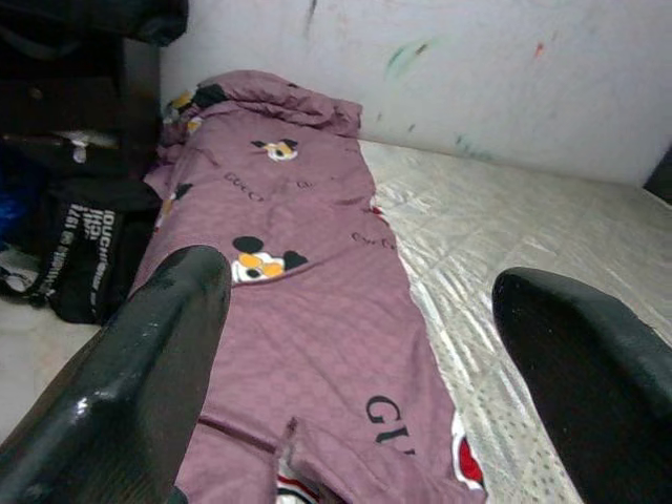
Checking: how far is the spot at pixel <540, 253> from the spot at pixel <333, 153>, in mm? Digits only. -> 595
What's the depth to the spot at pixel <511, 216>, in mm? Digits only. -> 1194
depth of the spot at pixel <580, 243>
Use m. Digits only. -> 1.162
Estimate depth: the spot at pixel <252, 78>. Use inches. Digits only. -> 48.8
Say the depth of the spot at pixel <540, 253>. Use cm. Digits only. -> 104.6
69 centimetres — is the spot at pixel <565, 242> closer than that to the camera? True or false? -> False
